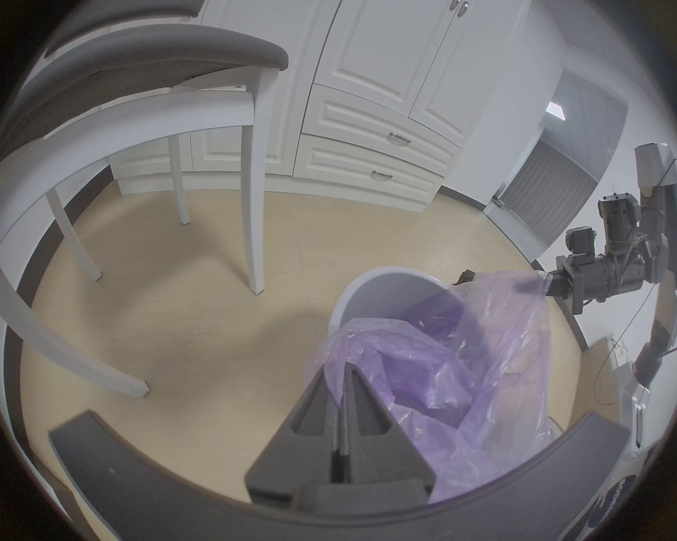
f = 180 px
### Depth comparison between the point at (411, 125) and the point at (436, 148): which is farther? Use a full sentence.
Comparing how far the point at (411, 125) and the point at (436, 148) are from the camera, the farther is the point at (436, 148).

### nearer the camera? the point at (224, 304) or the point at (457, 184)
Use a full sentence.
Looking at the point at (224, 304) and the point at (457, 184), the camera sits closer to the point at (224, 304).

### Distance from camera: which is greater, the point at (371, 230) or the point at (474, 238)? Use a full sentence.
Comparing how far the point at (371, 230) and the point at (474, 238) are from the camera, the farther is the point at (474, 238).

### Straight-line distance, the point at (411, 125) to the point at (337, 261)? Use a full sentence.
Taking depth into account, the point at (411, 125) and the point at (337, 261) are 0.657 m apart.

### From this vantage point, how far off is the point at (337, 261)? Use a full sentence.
The z-distance from the camera to the point at (337, 261) is 0.562 m.

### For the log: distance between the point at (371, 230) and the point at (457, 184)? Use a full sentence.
The segment joining the point at (371, 230) and the point at (457, 184) has a length of 1.568 m.

